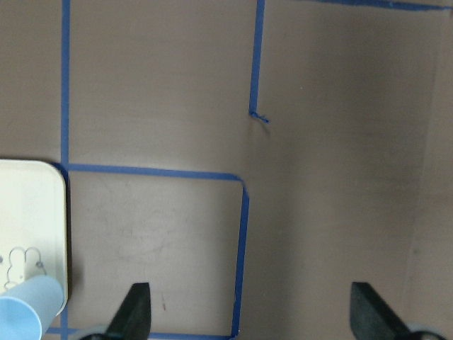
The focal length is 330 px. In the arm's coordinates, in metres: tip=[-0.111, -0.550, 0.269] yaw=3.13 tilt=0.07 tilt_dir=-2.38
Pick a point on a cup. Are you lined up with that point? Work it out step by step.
Cup: pixel (30, 304)
Going straight down, the gripper lands at: (228, 201)
Error right in the image ≈ -0.229 m
Error up in the image ≈ -0.103 m
Image right, in the arm's axes = (cos(yaw), sin(yaw)) = (cos(3.13), sin(3.13)) = (-1.000, 0.012)
Image up, in the arm's axes = (-sin(yaw), cos(yaw)) = (-0.012, -1.000)
Move = error right × image right + error up × image up = -0.229 × (-1.000, 0.012) + (-0.103) × (-0.012, -1.000) = (0.230, 0.100) m
New position = tip + move = (-0.111, -0.550) + (0.230, 0.100) = (0.119, -0.450) m
Distance to move = √(0.230² + 0.100²) = 0.251 m
Lined up (within 0.02 m)? 0.251 ≥ 0.02, so no
